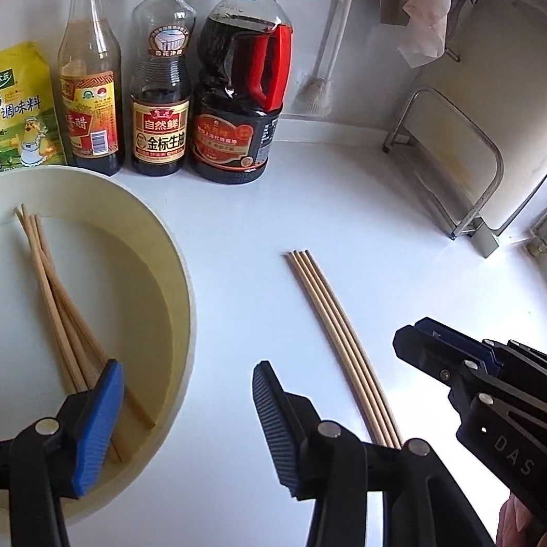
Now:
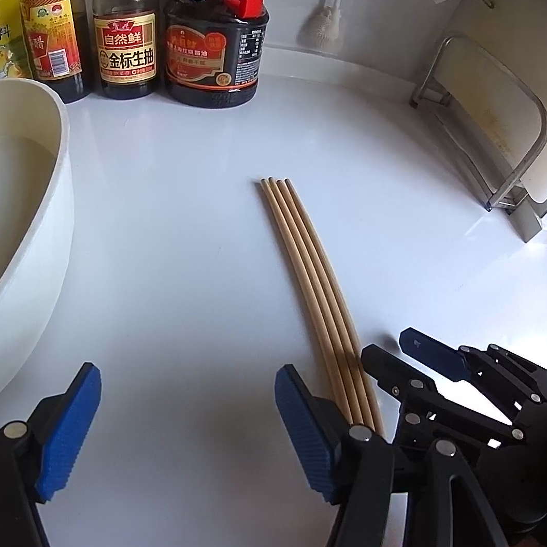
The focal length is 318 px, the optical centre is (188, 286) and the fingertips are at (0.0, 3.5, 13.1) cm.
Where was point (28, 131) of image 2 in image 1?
[92, 216]
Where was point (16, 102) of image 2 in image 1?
[77, 189]
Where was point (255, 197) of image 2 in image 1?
[286, 268]
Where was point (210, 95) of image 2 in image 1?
[233, 174]
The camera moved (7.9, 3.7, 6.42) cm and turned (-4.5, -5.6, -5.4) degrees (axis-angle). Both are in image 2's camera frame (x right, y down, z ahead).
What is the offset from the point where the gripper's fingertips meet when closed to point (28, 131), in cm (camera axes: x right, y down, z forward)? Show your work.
Same point in image 1: (92, 216)
Lens distortion: too large to triangulate
Estimated depth ≈ 21.7 cm
Right of the camera ≈ -13.3 cm
Down from the camera ≈ -12.9 cm
Offset = (right, down, depth) - fingertips = (-13.3, -12.9, 21.7) - (0.0, 3.5, 13.1) = (-13.3, -16.4, 8.6) cm
Between the fingers? no
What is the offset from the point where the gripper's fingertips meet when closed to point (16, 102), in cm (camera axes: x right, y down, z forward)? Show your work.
Same point in image 1: (77, 189)
Lens distortion: too large to triangulate
Estimated depth ≈ 19.7 cm
Right of the camera ≈ -13.9 cm
Down from the camera ≈ -14.8 cm
Offset = (right, down, depth) - fingertips = (-13.9, -14.8, 19.7) - (0.0, 3.5, 13.1) = (-13.9, -18.3, 6.6) cm
Between the fingers? no
